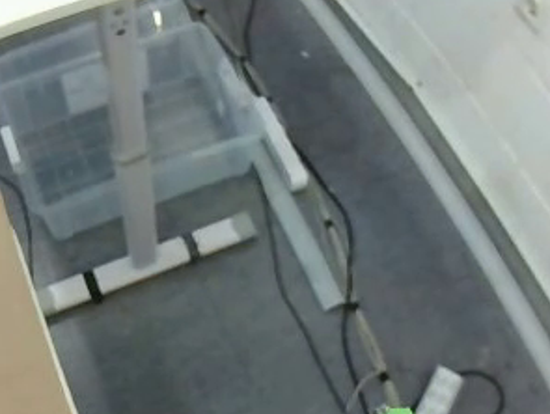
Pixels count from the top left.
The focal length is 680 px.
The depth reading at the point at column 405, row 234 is 152 cm.
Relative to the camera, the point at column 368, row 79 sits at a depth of 172 cm.
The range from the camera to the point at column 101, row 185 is 138 cm.
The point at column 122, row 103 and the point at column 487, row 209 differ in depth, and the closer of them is the point at column 122, row 103.
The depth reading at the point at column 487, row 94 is 140 cm.
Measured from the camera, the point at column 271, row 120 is 155 cm away.
